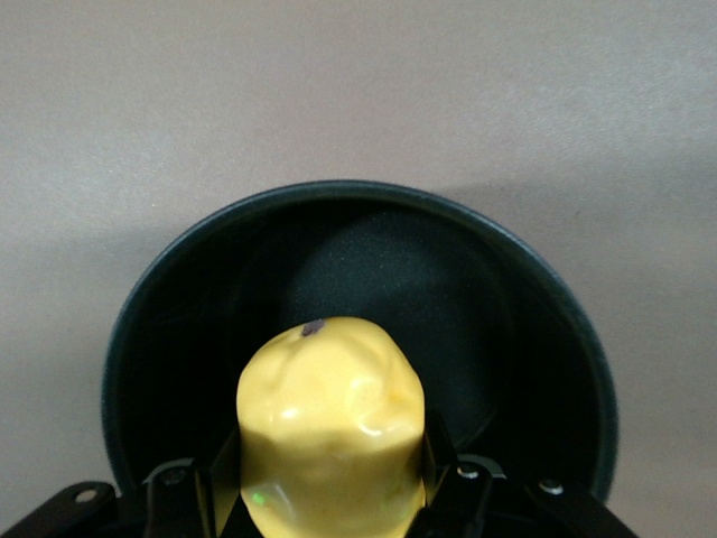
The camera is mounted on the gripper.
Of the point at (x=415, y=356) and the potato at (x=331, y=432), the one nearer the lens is the potato at (x=331, y=432).
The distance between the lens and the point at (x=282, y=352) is 13.8 centimetres.
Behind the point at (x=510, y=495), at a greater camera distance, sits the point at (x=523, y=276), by 3.2 centimetres.
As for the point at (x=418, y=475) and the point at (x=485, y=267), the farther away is the point at (x=485, y=267).
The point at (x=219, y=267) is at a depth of 19.5 centimetres.
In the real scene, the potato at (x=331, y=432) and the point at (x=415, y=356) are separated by 9.7 centimetres, point to point.
